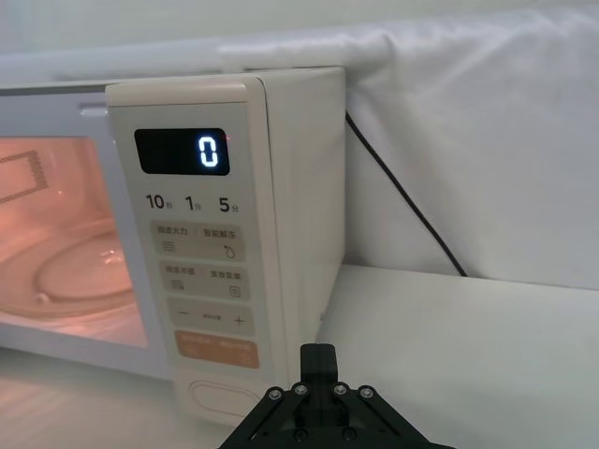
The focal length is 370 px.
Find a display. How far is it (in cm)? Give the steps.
Position in the image: (182, 152)
Edge pixels: (182, 128), (182, 174)
Apparent span = 174 - 128 = 46 px
True span: about 2.4 cm
Depth = focal length * true span / apparent span = 370 * 2.4 / 46 = 19.3 cm
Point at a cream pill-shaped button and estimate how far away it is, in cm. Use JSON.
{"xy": [226, 398], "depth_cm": 26.1}
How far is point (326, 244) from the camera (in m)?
0.361
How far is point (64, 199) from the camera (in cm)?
55.5
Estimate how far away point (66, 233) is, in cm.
52.5
